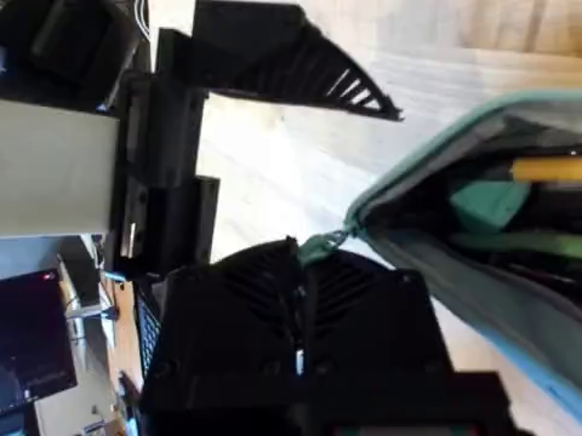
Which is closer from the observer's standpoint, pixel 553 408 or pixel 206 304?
pixel 206 304

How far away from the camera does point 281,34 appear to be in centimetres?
20.1

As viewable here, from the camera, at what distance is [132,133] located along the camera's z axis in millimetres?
210

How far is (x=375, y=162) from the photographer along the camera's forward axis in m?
0.321

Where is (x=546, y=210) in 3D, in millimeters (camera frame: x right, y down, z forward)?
(114, -4, 196)

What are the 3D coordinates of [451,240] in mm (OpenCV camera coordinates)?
(78, 11, 215)

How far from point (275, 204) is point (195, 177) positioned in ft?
0.643

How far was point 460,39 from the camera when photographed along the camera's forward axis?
0.821 feet

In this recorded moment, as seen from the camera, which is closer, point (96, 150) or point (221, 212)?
point (96, 150)

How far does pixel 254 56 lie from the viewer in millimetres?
205

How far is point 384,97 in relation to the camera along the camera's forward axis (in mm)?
215

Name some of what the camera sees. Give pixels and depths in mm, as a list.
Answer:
- light green pen (581,247): 198 mm

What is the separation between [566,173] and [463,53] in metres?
0.110

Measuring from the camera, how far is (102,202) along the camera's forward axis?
21.3 cm

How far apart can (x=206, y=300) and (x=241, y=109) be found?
0.348m

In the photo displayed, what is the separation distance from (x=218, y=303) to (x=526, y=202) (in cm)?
14.3

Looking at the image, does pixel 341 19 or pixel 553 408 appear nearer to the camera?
pixel 553 408

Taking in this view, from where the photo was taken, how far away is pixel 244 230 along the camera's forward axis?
20.12 inches
